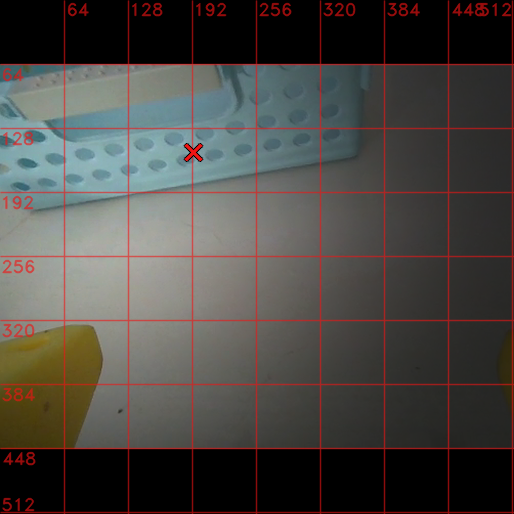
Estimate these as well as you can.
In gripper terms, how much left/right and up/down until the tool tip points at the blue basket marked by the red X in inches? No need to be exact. 2 to the left, 0 up
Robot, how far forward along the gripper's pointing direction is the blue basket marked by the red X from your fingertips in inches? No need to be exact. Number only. 5
